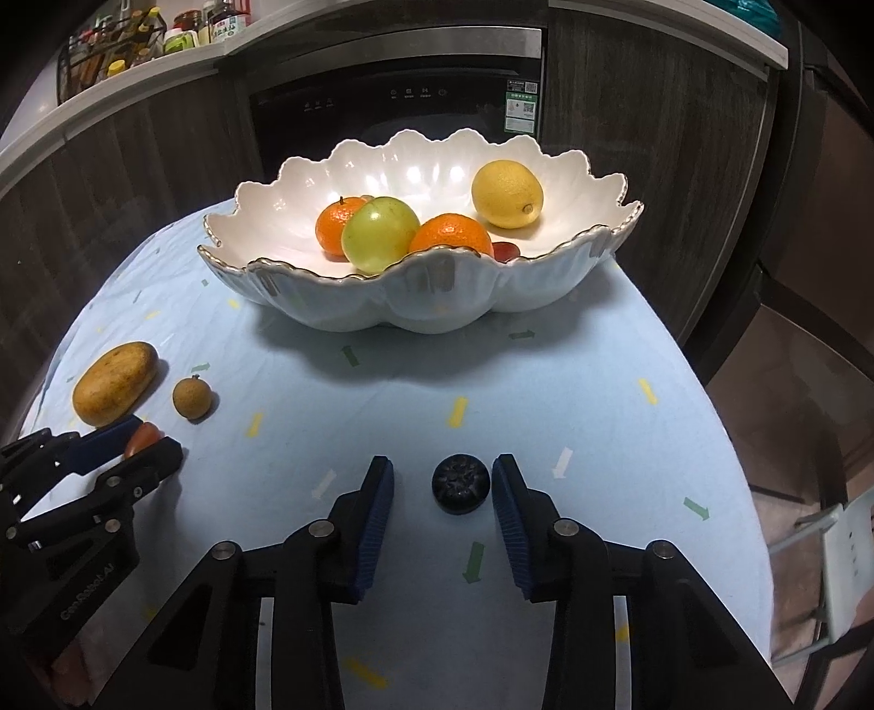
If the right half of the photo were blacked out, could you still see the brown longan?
Yes.

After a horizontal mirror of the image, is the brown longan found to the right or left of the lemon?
Right.

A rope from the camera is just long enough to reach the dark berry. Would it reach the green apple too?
No.

